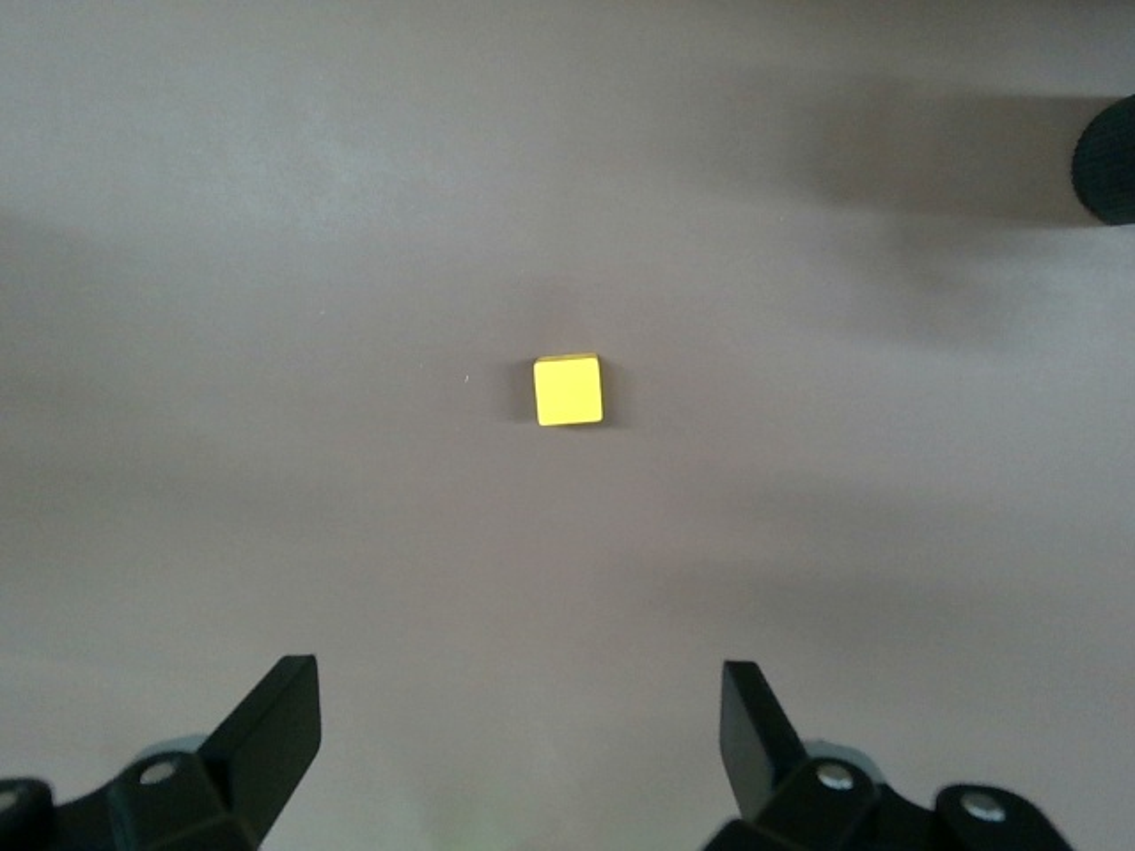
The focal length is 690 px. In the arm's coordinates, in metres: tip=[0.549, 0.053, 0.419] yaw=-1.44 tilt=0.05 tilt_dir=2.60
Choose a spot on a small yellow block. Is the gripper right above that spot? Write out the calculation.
Small yellow block: at (570, 389)
Spot straight below the gripper: (569, 425)
Offset right in the picture ≈ 0.001 m
Offset up in the picture ≈ 0.029 m
Picture right, in the arm's axes = (cos(yaw), sin(yaw)) = (cos(-1.44), sin(-1.44)) = (0.130, -0.991)
Picture up, in the arm's axes = (-sin(yaw), cos(yaw)) = (0.991, 0.130)
Move = offset right × picture right + offset up × picture up = 0.001 × (0.130, -0.991) + 0.029 × (0.991, 0.130) = (0.029, 0.003) m
New position = tip + move = (0.549, 0.053) + (0.029, 0.003) = (0.578, 0.056) m
Distance to move = √(0.029² + 0.003²) = 0.029 m
Lined up (within 0.02 m)? 0.029 ≥ 0.02, so no
